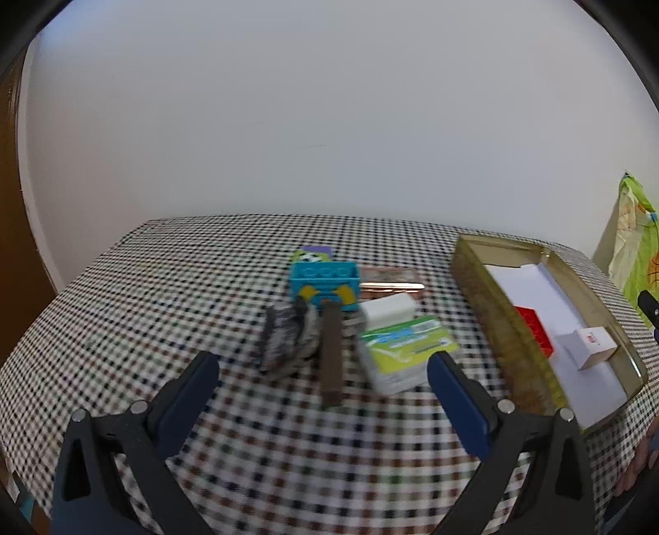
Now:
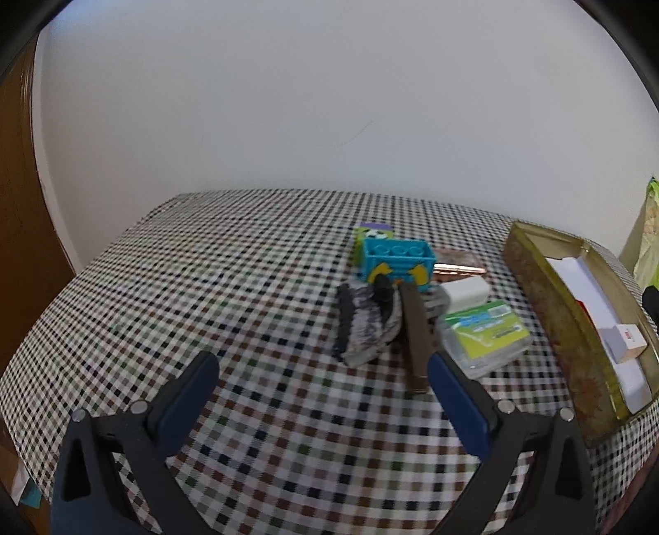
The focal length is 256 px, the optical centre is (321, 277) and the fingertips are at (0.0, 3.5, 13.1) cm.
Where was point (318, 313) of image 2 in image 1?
[251, 332]
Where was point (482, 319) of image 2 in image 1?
[402, 335]
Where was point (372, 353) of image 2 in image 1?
[290, 368]
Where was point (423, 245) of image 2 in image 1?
[351, 266]
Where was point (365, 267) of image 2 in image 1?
[292, 289]
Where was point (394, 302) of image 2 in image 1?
[307, 322]
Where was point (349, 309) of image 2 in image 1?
[269, 328]
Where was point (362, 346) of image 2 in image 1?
[275, 361]
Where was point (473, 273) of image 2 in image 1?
[409, 289]
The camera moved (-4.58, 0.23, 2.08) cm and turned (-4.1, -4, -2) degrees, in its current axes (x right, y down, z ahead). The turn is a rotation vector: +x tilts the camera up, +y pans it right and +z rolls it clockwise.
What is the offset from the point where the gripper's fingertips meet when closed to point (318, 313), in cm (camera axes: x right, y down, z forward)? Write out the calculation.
Same point in image 1: (251, 332)
Lens distortion: small
With the camera's turn undone = (251, 332) rotated by (4.1, 4, 2) degrees = (269, 310)
Disparity in x = 269 − 318 = -49 px
Pixels from centre = 269 − 321 = -52 px
Depth = (focal length × move right − pixels from centre × move ahead) / disparity = (256 × (-4.58) − (-52) × 2.08) / (-49) = (-1172.48 − (-108.16)) / (-49) = -1064.32 / (-49) = 21.7 cm
Right of the camera = (x − centre x) × depth / focal length = (318 − 321) × 21.7 / 256 = -0.3 cm
Down from the camera = (y − centre y) × depth / focal length = (313 − 277) × 21.7 / 256 = 3.1 cm
From the fingertips = (right, down, depth) − fingertips = (-0.3, 3.1, 21.7) − (0.0, 3.5, 13.1) = (-0.3, -0.4, 8.6) cm
Would closing now pinch that exact spot? no
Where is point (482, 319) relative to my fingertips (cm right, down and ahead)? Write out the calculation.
Same point in image 1: (402, 335)
Lens distortion: too large to triangulate
Depth ≈ 15.9 cm
Right of the camera ≈ 11.8 cm
Down from the camera ≈ 3.1 cm
From the fingertips = (right, down, depth) − fingertips = (11.8, 3.1, 15.9) − (0.0, 3.5, 13.1) = (11.8, -0.4, 2.8) cm
Would closing now pinch that exact spot? no
